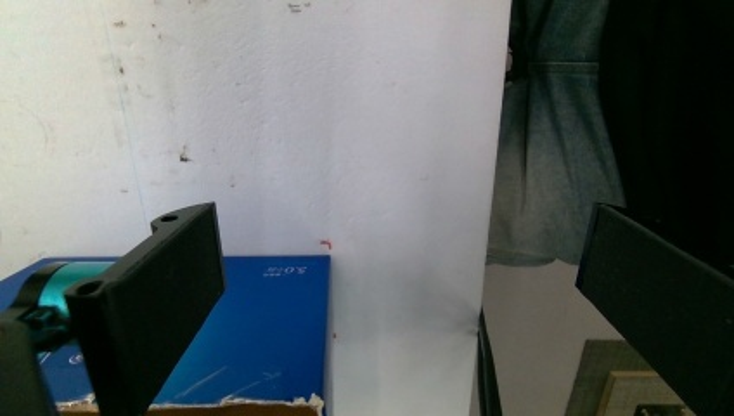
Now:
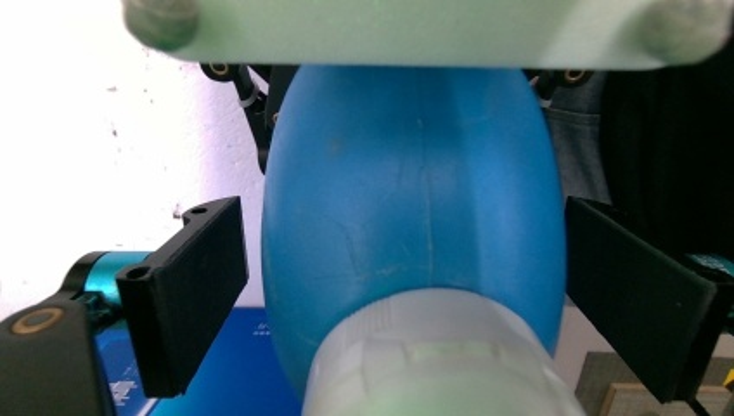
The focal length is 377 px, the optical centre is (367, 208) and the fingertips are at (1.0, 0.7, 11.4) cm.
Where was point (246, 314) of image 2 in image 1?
[255, 261]
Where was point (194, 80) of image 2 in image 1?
[203, 14]
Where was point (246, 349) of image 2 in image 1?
[258, 288]
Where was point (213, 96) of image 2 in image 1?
[223, 31]
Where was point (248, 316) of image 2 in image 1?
[257, 262]
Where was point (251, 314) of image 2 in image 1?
[260, 261]
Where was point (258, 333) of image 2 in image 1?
[268, 275]
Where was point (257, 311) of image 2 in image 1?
[264, 258]
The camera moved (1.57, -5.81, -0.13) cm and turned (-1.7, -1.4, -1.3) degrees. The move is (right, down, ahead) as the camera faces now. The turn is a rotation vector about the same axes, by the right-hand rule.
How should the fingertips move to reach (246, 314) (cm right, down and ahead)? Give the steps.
Match in image 1: (255, 261)
Lens distortion: small
With the camera's turn undone = (255, 261) rotated by (1.7, 1.4, 1.3) degrees = (264, 247)
Shift in y = 247 − 314 = -67 px
Pixels from centre = 247 − 208 = 39 px
Depth = (focal length × move down − pixels from centre × move ahead) ÷ shift = (377 × (-5.81) − 39 × (-0.13)) ÷ (-67) = (-2190.37 − (-5.07)) ÷ (-67) = -2185.3 ÷ (-67) = 32.6 cm
Right of the camera = (x − centre x) × depth ÷ focal length = (246 − 367) × 32.6 ÷ 377 = -10.5 cm
Down from the camera = (y − centre y) × depth ÷ focal length = (314 − 208) × 32.6 ÷ 377 = 9.2 cm
From the fingertips = (right, down, depth) − fingertips = (-10.5, 9.2, 32.6) − (1.0, 0.7, 11.4) = (-11.5, 8.5, 21.2) cm
Would the fingertips close on that exact spot? no
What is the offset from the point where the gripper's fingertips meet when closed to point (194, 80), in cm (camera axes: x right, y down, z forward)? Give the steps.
Match in image 1: (203, 14)
Lens distortion: small
With the camera's turn undone = (203, 14) rotated by (1.7, 1.4, 1.3) degrees = (216, -2)
Shift in y = -2 − 80 = -82 px
Pixels from centre = -2 − 208 = -210 px
Depth = (focal length × move down − pixels from centre × move ahead) ÷ shift = (377 × (-5.81) − (-210) × (-0.13)) ÷ (-82) = (-2190.37 − 27.3) ÷ (-82) = -2217.67 ÷ (-82) = 27.0 cm
Right of the camera = (x − centre x) × depth ÷ focal length = (194 − 367) × 27.0 ÷ 377 = -12.4 cm
Down from the camera = (y − centre y) × depth ÷ focal length = (80 − 208) × 27.0 ÷ 377 = -9.2 cm
From the fingertips = (right, down, depth) − fingertips = (-12.4, -9.2, 27.0) − (1.0, 0.7, 11.4) = (-13.4, -9.9, 15.6) cm
Would the fingertips close on that exact spot? no
